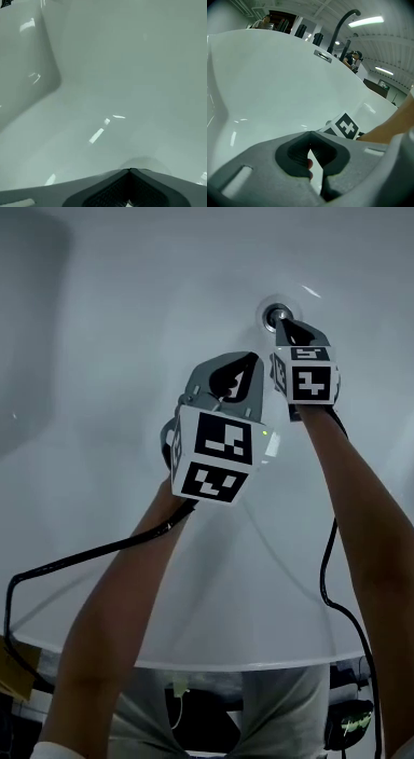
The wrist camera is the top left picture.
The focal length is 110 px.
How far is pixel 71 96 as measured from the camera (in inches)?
17.37

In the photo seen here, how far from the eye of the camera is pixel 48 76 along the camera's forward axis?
0.480m

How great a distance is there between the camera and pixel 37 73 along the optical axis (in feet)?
1.537

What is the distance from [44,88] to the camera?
469 mm

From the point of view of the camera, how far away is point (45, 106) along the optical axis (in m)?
0.448

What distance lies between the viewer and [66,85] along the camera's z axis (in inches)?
18.40

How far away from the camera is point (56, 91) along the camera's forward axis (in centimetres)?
47.1

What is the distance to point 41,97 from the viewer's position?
457mm
